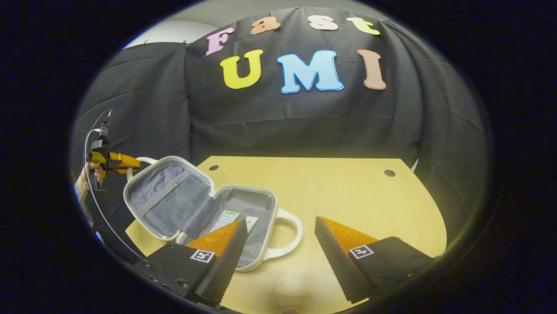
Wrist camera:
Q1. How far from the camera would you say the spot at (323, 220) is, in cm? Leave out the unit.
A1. 13.4

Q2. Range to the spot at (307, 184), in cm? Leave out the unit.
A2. 50.7

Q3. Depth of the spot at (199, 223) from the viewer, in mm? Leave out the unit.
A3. 287

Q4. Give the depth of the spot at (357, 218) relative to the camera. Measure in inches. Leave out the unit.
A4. 12.8

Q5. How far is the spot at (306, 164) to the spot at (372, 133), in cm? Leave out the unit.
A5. 47.3

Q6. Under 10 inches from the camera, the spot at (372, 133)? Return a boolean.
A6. False

